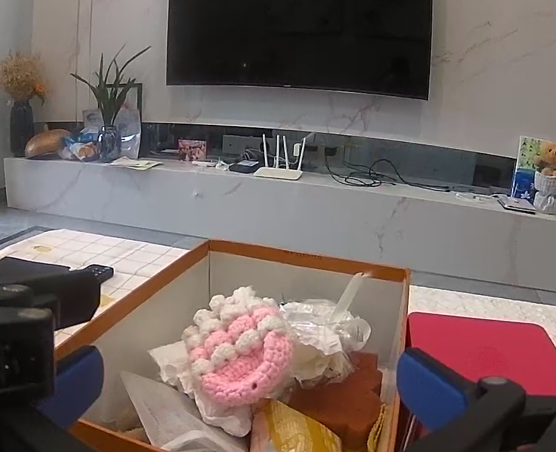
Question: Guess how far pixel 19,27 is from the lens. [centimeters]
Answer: 221

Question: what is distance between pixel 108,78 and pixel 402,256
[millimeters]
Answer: 1685

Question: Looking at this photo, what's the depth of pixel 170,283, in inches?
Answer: 15

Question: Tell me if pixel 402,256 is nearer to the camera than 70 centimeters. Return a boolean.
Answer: False

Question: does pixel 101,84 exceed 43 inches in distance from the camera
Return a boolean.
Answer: True

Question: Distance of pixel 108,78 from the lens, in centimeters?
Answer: 218

